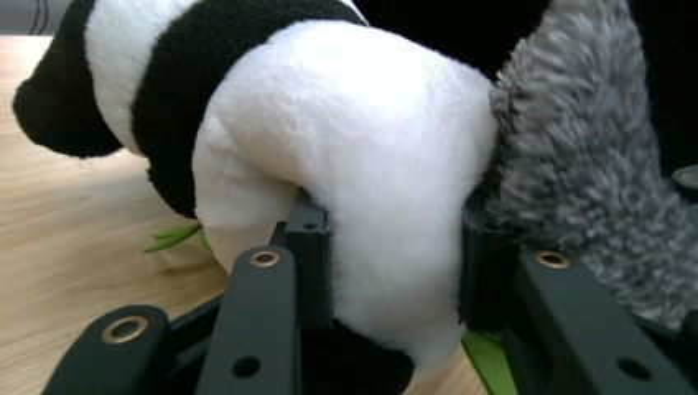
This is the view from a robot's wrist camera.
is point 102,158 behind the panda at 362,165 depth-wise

yes

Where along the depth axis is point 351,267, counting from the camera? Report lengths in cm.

approximately 8.7cm

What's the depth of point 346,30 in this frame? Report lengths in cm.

approximately 9.2cm

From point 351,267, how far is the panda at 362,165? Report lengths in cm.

approximately 2.5cm

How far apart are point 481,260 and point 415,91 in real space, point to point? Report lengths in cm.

approximately 4.2cm

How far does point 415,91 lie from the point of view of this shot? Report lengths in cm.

approximately 8.6cm

